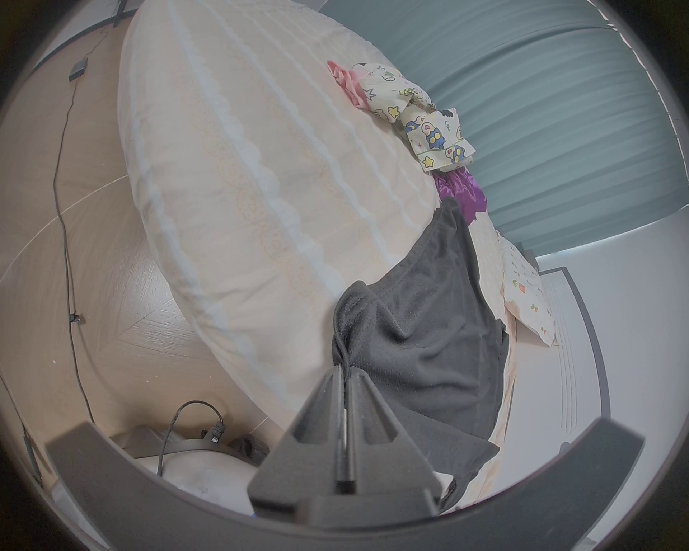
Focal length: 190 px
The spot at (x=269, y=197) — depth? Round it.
11 centimetres

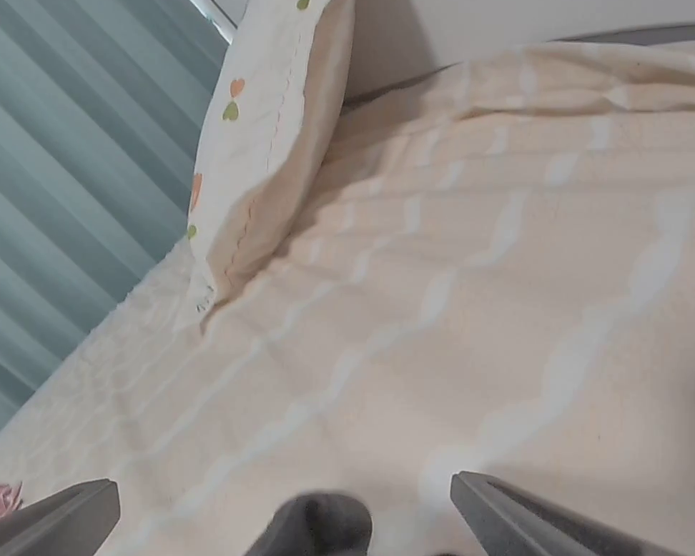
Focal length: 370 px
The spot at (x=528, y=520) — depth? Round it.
7 centimetres

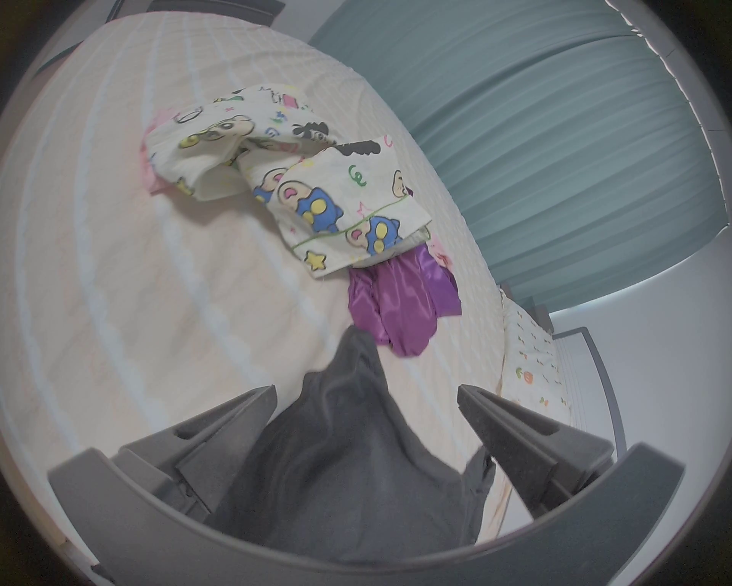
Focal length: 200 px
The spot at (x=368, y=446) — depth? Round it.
16 centimetres

